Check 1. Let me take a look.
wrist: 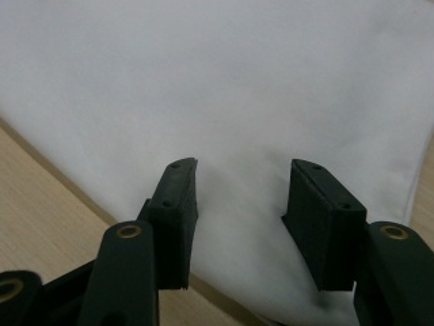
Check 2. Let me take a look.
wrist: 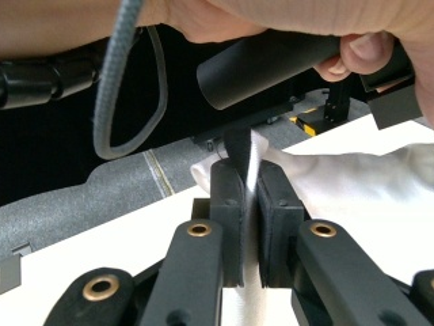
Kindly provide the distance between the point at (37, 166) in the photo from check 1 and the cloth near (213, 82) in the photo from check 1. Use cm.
The distance is about 8.6 centimetres.

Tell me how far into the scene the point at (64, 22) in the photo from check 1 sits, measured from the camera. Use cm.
15.3 centimetres from the camera.

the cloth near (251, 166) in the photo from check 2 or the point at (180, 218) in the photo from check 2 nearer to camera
The cloth near (251, 166) in the photo from check 2 is nearer the lens.

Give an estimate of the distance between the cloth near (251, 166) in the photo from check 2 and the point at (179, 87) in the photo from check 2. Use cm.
My estimate is 113.1 centimetres.

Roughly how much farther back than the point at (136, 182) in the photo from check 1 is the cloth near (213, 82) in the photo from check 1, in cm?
It's 2.5 centimetres deeper.

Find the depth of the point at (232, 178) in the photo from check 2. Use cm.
That's 9.0 centimetres.

